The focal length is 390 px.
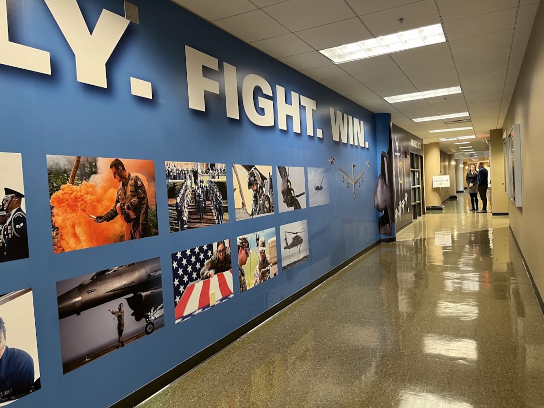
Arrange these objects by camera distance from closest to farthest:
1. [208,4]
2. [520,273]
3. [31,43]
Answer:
[31,43] → [208,4] → [520,273]

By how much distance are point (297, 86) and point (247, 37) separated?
135 cm

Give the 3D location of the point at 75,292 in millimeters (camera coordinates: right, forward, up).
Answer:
(-1176, 2365, -533)

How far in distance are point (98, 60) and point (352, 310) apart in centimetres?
351

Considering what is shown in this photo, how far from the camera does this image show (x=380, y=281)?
565 centimetres

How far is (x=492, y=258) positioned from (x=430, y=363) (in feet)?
14.4

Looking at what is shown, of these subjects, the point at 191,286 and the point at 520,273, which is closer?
the point at 191,286

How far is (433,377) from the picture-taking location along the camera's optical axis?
288 centimetres

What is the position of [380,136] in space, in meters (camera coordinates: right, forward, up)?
(2.43, 8.84, 1.51)

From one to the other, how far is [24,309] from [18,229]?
1.39 feet

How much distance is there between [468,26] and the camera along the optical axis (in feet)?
13.0

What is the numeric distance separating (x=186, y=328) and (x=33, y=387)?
1.23 meters

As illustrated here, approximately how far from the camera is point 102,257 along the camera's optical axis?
2.52 m

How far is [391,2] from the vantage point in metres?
3.37

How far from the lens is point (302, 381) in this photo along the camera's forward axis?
2.92 metres

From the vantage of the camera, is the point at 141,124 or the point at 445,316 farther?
the point at 445,316

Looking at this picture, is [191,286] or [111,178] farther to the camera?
[191,286]

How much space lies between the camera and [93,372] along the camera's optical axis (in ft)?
8.00

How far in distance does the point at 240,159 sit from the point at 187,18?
1.33 m

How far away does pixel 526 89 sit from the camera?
16.4 ft

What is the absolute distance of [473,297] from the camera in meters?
4.67

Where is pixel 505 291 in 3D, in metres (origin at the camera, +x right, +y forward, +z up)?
(2.86, 4.84, -1.07)

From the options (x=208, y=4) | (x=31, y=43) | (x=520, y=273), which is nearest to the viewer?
(x=31, y=43)
